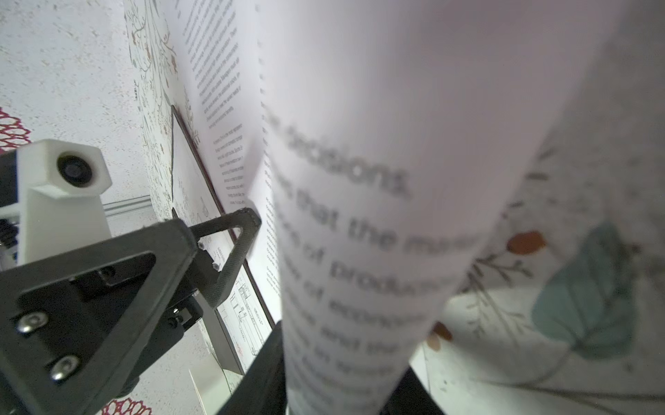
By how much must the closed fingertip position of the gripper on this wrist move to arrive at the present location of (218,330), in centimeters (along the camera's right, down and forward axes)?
(-21.2, 17.6, 34.3)

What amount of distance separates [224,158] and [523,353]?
205 millimetres

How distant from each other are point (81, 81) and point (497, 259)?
2.117ft

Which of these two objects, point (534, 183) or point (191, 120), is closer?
point (534, 183)

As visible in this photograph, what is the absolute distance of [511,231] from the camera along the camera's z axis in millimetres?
60

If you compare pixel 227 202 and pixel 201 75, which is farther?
pixel 227 202

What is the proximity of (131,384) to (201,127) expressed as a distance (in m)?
0.18

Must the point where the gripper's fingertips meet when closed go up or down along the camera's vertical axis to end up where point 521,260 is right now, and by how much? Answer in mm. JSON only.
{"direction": "up", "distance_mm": 36}

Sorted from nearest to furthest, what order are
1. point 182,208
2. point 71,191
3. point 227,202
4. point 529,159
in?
point 529,159 < point 71,191 < point 227,202 < point 182,208

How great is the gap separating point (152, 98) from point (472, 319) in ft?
1.47

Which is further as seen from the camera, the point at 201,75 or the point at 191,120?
the point at 191,120

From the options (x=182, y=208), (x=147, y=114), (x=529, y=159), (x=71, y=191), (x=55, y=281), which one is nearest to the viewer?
(x=529, y=159)

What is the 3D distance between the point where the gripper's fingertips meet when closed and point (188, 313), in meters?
0.14

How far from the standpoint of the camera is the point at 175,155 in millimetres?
306

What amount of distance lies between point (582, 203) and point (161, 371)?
981 millimetres

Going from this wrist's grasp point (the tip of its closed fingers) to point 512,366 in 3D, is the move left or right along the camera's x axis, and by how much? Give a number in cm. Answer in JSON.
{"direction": "right", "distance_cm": 5.5}

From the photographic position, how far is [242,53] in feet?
0.42

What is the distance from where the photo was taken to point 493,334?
0.07 meters

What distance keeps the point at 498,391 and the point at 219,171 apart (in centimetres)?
22.1

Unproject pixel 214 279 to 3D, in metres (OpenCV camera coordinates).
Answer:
(-0.089, 0.055, 0.177)

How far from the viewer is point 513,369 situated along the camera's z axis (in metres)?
0.07

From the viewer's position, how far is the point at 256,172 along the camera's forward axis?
158 mm

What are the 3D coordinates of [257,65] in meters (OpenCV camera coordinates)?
(-0.038, -0.067, 0.121)

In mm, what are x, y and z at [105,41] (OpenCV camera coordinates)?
(-373, -249, 384)

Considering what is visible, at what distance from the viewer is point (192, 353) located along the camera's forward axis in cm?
74.9

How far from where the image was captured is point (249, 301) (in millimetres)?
238

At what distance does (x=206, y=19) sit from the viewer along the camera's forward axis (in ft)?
0.49
